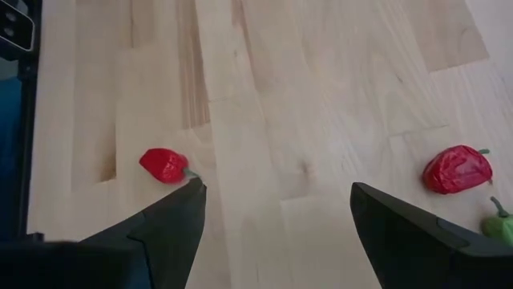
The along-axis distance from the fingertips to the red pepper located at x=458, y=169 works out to 5.8cm.
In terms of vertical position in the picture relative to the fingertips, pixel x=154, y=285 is further down.
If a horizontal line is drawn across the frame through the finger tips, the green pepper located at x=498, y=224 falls below it.
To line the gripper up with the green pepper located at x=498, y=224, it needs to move 14.6cm right.
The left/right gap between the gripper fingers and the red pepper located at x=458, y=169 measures 12.2cm right.
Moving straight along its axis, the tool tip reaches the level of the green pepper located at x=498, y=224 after 4.4cm.
